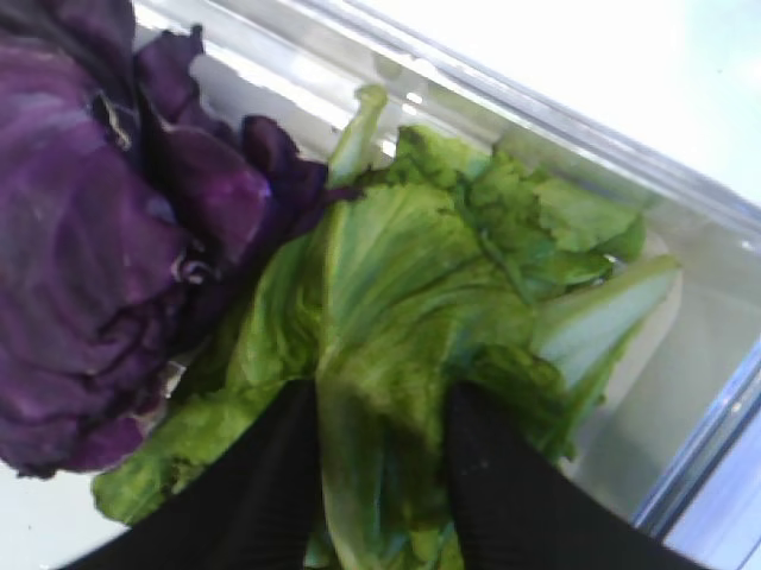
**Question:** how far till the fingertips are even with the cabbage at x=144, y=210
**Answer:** 0.6 cm or so.

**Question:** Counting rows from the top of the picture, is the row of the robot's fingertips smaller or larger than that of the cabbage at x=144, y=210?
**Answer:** The row number is larger for the robot's fingertips.

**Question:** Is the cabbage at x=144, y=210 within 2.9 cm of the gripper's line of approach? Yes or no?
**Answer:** no

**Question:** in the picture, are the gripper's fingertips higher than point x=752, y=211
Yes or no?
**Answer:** No.

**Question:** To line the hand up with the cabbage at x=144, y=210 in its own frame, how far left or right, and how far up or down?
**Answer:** You'd move 4.4 cm to the left and 4.4 cm up.

